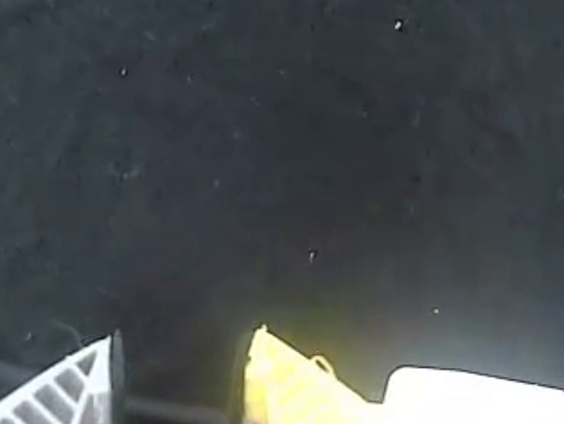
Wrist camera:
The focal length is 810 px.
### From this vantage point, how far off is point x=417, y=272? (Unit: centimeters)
Approx. 18.4 cm.

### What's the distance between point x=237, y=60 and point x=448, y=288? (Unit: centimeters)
Approx. 6.9 cm.

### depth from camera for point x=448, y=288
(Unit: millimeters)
Approx. 187 mm.

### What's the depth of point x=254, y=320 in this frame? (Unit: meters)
Approx. 0.166 m.

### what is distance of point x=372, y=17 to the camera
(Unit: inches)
Approx. 7.5 in.

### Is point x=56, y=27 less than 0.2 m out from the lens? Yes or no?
Yes.

